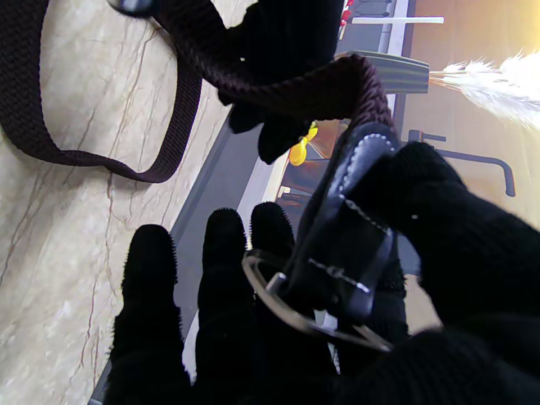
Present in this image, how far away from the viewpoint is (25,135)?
0.20 m

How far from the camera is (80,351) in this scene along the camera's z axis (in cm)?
32.6

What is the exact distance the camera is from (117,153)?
12.24 inches

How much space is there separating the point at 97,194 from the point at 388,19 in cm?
67.6

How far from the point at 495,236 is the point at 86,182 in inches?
12.02

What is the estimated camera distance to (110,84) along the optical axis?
0.925 ft

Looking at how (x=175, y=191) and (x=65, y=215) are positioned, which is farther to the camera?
(x=175, y=191)

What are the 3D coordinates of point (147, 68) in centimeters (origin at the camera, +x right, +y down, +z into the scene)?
(-12.6, -13.9, 32.5)

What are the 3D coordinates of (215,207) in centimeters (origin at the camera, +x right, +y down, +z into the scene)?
(-8.0, 0.7, 46.6)

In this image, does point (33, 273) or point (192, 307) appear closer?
point (33, 273)

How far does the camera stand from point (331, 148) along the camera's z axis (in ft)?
1.57

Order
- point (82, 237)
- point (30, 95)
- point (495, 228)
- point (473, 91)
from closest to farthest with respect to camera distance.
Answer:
point (495, 228) < point (30, 95) < point (82, 237) < point (473, 91)

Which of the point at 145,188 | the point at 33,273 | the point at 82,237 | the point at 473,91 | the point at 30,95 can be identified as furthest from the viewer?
the point at 473,91

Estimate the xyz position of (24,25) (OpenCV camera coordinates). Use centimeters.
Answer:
(-13.8, -9.9, 17.8)

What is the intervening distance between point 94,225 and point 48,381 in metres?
0.15

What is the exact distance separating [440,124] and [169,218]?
17.47 inches

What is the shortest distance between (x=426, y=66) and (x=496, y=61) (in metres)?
0.12

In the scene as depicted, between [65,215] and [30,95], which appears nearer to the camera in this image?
[30,95]

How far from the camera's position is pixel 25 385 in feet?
0.87

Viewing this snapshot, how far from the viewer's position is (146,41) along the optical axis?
0.31m

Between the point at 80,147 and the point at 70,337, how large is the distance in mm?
185

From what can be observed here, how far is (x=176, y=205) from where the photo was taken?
460 mm

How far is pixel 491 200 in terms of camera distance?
0.40 metres
